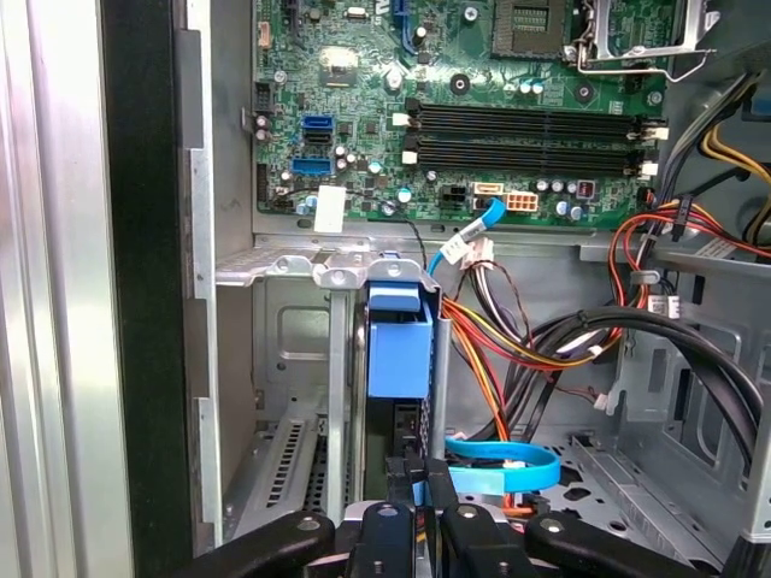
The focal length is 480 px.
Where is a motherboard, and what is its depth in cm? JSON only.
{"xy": [435, 108], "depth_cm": 27.4}
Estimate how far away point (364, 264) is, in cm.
16.7
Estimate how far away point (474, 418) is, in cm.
32.9
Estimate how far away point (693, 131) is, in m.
0.279
